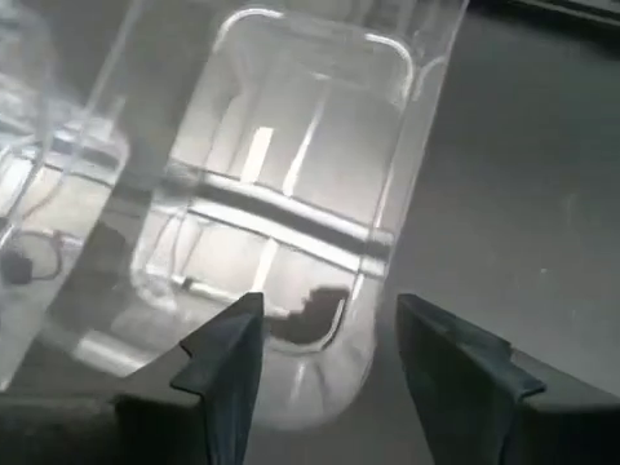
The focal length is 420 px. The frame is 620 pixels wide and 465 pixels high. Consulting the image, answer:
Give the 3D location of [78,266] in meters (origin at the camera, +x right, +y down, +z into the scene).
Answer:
(-0.157, 0.023, 0.274)

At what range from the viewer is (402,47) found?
0.961 ft

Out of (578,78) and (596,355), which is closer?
(596,355)

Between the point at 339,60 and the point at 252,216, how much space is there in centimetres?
12.5

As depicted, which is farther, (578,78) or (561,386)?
(578,78)

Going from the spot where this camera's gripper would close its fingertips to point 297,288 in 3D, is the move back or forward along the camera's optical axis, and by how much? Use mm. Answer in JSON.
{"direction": "forward", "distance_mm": 157}

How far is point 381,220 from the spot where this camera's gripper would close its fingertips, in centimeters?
17.0

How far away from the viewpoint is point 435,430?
0.084m

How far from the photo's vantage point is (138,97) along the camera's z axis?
29.4cm

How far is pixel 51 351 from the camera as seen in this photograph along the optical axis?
0.265 meters

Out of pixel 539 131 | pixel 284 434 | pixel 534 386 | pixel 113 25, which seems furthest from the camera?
pixel 113 25

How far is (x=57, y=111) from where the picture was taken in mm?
294

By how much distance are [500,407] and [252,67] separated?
0.921ft

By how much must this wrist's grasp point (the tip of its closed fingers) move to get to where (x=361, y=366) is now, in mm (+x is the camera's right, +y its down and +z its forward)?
(25, 63, 149)

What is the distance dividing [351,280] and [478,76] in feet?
0.533

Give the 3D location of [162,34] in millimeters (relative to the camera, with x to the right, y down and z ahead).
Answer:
(-109, -146, 302)

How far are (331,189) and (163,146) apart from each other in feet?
0.396

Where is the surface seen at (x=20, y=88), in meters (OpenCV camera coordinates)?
(-0.215, -0.107, 0.299)

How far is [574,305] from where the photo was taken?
0.849 ft

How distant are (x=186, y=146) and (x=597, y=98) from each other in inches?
10.81

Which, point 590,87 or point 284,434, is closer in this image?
point 284,434

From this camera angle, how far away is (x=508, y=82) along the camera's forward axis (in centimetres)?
28.5

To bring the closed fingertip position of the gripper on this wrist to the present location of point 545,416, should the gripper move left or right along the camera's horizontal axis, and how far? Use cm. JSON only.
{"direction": "right", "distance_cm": 2.5}

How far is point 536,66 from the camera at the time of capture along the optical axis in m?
0.286

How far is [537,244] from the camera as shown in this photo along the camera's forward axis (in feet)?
0.872

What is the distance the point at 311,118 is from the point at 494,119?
0.120m

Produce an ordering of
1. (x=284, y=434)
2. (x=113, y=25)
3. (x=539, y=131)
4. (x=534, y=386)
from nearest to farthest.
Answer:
(x=534, y=386) < (x=284, y=434) < (x=539, y=131) < (x=113, y=25)
